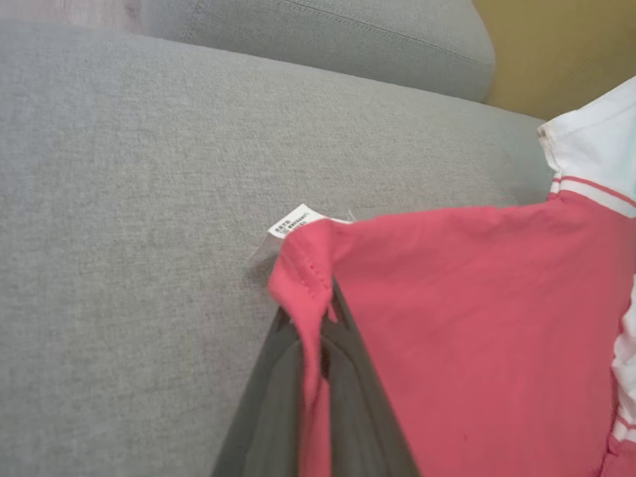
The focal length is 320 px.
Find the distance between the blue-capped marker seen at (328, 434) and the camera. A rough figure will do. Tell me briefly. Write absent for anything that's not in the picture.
absent
Which has the larger distance to the camera, the cushion seen at (330, 42) or the surface at (46, 395)? Tell me briefly. Write absent for anything that's not in the picture.
The cushion seen at (330, 42) is deeper.
